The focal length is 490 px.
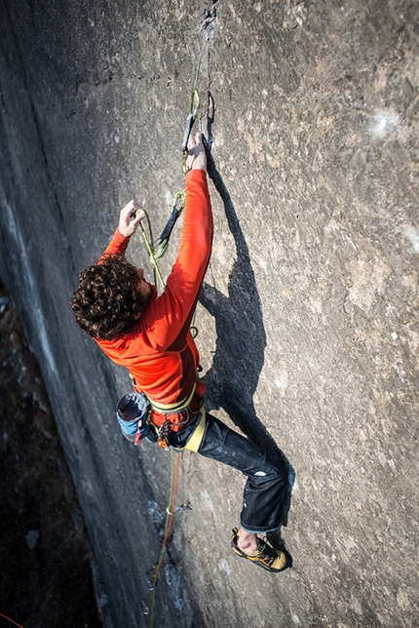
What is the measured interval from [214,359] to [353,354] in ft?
3.14

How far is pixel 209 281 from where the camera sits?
227cm

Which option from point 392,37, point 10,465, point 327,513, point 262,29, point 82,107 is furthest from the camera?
point 10,465

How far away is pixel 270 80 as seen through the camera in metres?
1.56

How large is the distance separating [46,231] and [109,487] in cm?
221

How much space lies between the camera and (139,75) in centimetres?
219

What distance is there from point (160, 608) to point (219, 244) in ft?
9.85

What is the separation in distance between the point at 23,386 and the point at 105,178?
350 centimetres

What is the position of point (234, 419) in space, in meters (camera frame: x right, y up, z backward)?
(0.13, -0.54, -2.51)

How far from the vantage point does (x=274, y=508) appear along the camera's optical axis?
226cm

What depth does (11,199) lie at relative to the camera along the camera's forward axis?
4.46 m

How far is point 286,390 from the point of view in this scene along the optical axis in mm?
2025

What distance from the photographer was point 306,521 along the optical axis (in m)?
2.17

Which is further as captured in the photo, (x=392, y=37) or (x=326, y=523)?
(x=326, y=523)

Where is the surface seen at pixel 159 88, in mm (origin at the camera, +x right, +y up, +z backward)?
(-214, 963, -2098)

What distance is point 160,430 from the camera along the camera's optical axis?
2164mm

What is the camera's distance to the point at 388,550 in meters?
1.80

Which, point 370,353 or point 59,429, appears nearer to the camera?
point 370,353

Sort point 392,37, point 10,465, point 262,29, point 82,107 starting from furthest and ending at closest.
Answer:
point 10,465, point 82,107, point 262,29, point 392,37

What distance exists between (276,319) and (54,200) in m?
2.36

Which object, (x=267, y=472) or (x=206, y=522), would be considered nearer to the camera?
(x=267, y=472)

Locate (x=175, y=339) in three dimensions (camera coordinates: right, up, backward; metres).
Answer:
(-0.12, -0.09, -1.80)

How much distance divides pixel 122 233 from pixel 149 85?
0.68m
